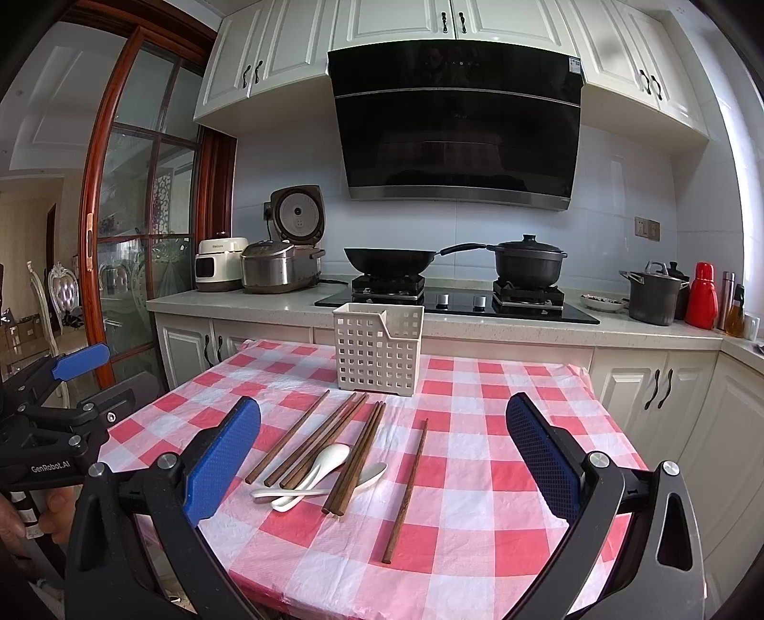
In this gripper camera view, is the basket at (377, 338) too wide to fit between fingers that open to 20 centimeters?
no
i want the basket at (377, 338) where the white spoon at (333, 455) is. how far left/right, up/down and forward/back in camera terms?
5.2 centimeters to the left, 13.2 centimeters down, 16.4 centimeters back
